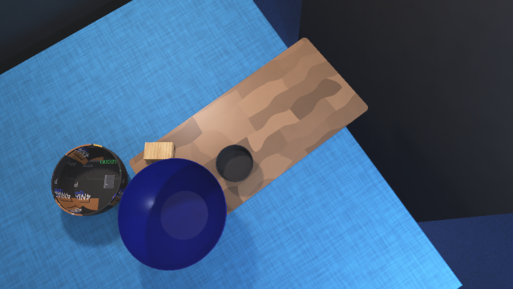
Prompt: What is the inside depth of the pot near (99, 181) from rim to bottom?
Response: Roughly 53 mm.

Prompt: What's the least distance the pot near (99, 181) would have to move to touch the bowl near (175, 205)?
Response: Roughly 29 mm.

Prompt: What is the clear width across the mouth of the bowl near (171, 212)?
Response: Roughly 187 mm.

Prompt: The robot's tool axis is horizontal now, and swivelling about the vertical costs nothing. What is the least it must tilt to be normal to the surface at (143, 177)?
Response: Roughly 17 degrees.

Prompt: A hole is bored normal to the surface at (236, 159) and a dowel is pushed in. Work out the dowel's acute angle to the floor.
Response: Roughly 90 degrees.

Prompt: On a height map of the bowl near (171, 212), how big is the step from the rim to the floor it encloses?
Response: Roughly 82 mm.

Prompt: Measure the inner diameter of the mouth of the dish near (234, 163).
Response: Roughly 70 mm.

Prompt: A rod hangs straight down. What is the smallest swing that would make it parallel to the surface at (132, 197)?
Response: Roughly 21 degrees.

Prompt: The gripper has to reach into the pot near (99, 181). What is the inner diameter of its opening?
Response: Roughly 130 mm.

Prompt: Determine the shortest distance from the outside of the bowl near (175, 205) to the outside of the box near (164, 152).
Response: Roughly 44 mm.

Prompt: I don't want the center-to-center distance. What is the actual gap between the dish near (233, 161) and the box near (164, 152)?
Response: Roughly 96 mm.

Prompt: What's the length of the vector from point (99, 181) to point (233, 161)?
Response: Roughly 274 mm.

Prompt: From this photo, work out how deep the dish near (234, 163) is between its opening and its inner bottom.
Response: Roughly 25 mm.

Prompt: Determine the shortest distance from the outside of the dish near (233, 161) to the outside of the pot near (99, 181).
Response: Roughly 174 mm.

